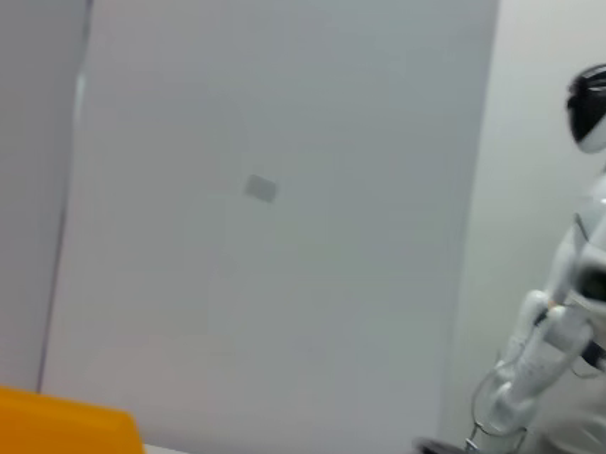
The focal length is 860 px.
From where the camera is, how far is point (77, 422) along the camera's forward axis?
497mm

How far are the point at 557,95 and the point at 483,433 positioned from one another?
1.143m

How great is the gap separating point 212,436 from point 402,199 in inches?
11.79

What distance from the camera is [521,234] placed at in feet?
8.674

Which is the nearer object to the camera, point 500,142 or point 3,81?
point 3,81

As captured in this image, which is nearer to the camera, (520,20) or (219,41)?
(219,41)

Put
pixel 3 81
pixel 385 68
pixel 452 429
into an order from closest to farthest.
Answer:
pixel 3 81
pixel 385 68
pixel 452 429

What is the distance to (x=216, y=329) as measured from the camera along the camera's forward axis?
855 mm

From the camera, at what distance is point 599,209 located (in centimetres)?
195.9

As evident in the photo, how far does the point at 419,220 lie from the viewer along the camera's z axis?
2.727 feet

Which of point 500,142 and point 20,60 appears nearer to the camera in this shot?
point 20,60

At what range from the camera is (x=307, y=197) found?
2.768 feet

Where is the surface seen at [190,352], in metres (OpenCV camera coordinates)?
(-0.111, 0.125, 0.858)

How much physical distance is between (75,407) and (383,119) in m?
0.446

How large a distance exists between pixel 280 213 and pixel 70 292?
0.229 meters

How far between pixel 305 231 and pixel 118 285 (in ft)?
0.647

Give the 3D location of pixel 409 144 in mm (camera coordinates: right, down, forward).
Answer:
(102, -80, 832)

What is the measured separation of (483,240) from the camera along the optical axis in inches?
104.60

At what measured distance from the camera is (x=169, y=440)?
862 mm

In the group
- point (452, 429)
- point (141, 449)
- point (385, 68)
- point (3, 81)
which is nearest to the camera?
point (141, 449)

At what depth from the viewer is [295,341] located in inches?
33.28

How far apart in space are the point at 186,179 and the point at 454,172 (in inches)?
10.34

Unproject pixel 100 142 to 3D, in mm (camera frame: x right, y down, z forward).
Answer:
(-204, -85, 869)
